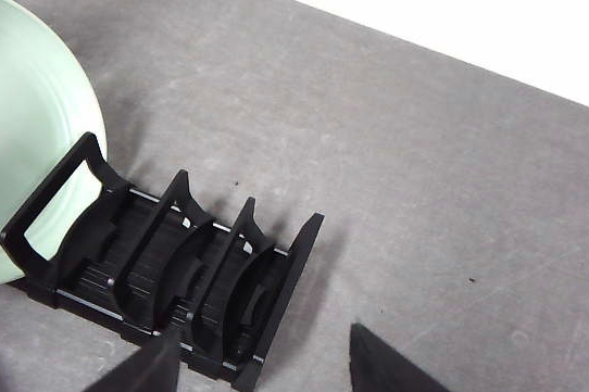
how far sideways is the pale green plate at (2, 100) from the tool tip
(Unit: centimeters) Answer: Looks like 19.3 centimetres to the left.
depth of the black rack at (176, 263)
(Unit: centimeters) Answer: Maybe 37.7 centimetres.
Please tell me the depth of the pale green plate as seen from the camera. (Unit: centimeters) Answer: It's about 36.4 centimetres away.
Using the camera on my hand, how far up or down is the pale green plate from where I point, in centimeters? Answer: That's 2.6 centimetres up, gripper frame.
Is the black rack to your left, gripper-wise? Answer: yes
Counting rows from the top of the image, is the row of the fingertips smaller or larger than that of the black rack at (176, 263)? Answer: The row number is larger for the fingertips.
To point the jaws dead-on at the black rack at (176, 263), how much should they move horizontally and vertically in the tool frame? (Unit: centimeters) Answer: You'd move 6.8 centimetres to the left and 9.2 centimetres down.
